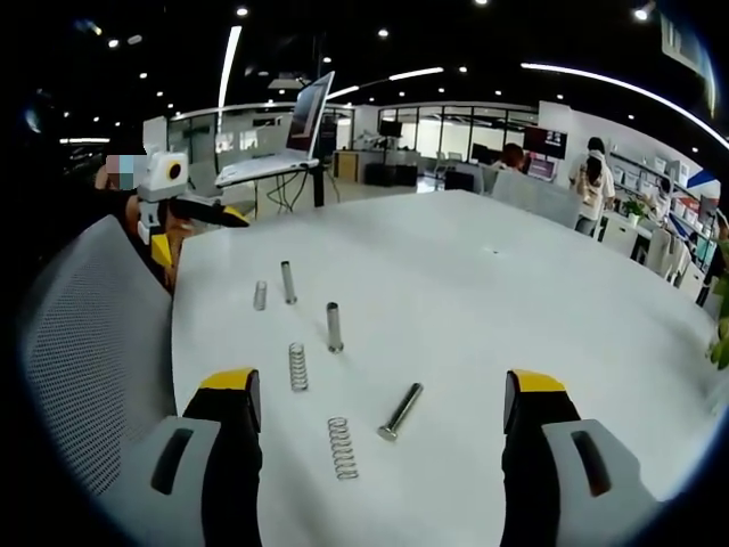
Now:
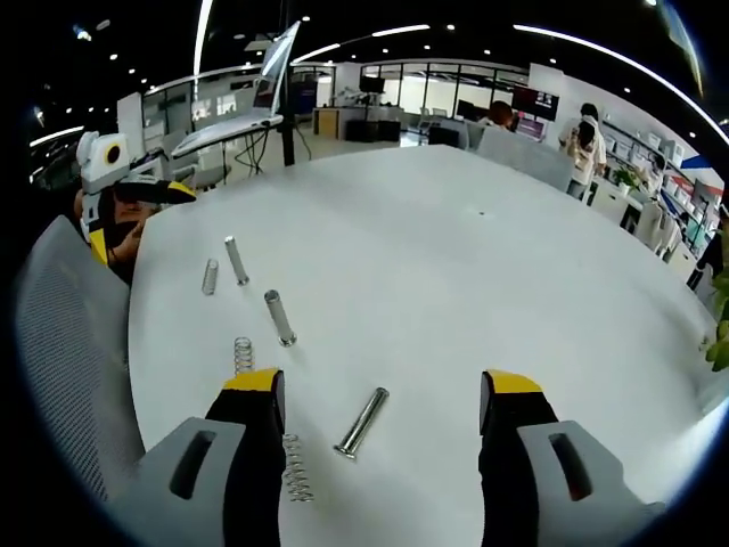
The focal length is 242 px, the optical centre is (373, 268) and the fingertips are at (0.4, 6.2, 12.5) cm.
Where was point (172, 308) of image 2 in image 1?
[222, 318]
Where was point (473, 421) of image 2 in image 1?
[498, 421]
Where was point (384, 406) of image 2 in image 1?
[420, 397]
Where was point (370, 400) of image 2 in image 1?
[408, 392]
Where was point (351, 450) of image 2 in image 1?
[393, 430]
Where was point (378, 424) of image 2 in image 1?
[416, 411]
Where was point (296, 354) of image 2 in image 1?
[344, 359]
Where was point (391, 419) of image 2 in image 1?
[426, 408]
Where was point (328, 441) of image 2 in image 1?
[373, 424]
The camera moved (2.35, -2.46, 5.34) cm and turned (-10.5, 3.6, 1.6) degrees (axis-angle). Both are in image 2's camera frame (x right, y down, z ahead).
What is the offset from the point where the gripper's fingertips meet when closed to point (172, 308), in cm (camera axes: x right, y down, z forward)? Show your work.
Same point in image 1: (222, 318)
Lens distortion: too large to triangulate
Estimated depth ≈ 21.0 cm
Right of the camera ≈ -23.8 cm
Down from the camera ≈ 4.7 cm
Offset = (right, down, depth) - fingertips = (-23.8, 4.7, 21.0) - (0.4, 6.2, 12.5) = (-24.2, -1.5, 8.5) cm
Between the fingers? no
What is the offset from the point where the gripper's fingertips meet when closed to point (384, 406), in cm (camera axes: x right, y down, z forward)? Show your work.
Same point in image 1: (420, 397)
Lens distortion: large, but it has little effect on this depth
With the camera's turn undone = (420, 397) rotated by (10.5, -3.6, -1.6) degrees = (404, 343)
Disparity in y = 343 - 406 = -63 px
Pixels from centre = 343 - 268 = 75 px
Depth = (focal length · move down - pixels from centre · move ahead) / disparity = (242 · (-2.46) - 75 · 5.34) / (-63) = (-595.32 - 400.5) / (-63) = -995.82 / (-63) = 15.8 cm
Right of the camera ≈ 0.8 cm
Down from the camera ≈ 10.2 cm
Offset = (right, down, depth) - fingertips = (0.8, 10.2, 15.8) - (0.4, 6.2, 12.5) = (0.4, 4.0, 3.3) cm
Between the fingers? no
